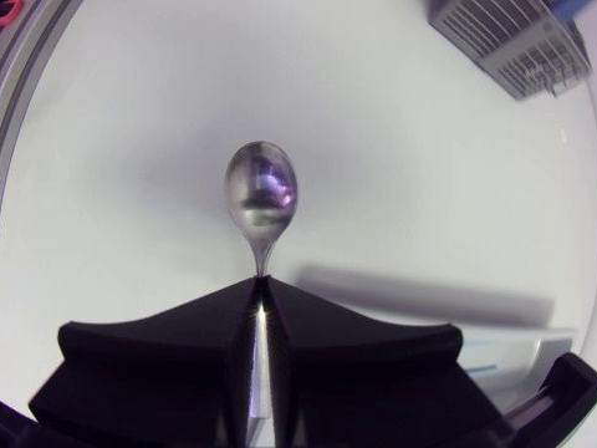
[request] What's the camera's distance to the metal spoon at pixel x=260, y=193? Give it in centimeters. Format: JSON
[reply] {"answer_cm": 10.6}
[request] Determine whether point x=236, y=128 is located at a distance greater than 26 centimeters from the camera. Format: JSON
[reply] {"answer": false}
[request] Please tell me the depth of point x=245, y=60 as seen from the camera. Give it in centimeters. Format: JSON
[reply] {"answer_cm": 17.4}
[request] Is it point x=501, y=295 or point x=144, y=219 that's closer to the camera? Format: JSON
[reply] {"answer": "point x=144, y=219"}
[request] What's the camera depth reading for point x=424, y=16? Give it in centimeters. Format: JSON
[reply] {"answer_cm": 20.7}
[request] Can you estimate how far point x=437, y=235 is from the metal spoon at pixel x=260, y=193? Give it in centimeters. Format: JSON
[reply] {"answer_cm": 15.7}
